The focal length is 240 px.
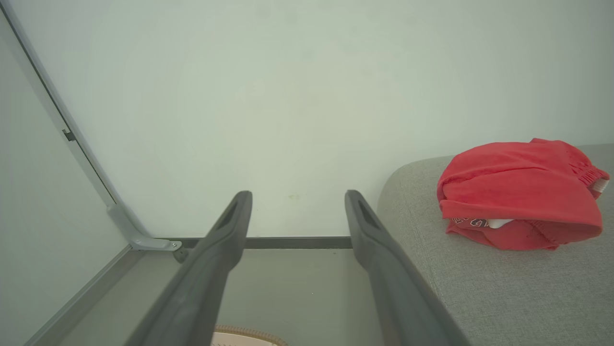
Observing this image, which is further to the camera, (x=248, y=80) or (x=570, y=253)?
(x=248, y=80)

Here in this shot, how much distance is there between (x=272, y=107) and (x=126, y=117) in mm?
416

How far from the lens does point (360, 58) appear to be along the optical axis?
454mm

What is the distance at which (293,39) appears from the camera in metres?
0.457

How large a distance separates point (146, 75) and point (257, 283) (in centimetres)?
61.3

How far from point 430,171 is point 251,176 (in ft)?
1.455

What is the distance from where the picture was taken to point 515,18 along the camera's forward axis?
1.225ft

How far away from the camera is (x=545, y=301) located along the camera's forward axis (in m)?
0.195

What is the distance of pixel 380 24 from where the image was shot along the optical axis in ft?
1.375

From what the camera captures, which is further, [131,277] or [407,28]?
[131,277]

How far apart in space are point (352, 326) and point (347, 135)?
44.5cm

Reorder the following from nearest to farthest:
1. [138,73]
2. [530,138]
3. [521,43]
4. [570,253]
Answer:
[570,253], [521,43], [530,138], [138,73]

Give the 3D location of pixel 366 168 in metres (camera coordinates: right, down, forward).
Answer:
(0.146, -0.054, 0.578)

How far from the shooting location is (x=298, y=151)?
58.7 centimetres

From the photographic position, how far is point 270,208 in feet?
2.315

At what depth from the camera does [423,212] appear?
34.9 centimetres

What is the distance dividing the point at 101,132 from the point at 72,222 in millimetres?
279

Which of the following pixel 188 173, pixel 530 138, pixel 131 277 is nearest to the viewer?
pixel 530 138

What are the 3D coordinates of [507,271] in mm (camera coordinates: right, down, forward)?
(201, 82, 230)

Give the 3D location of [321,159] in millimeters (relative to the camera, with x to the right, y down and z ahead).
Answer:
(36, -77, 589)

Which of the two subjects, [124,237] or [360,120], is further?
[124,237]

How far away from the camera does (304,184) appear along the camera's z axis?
2.091 ft

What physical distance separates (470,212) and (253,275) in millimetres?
632
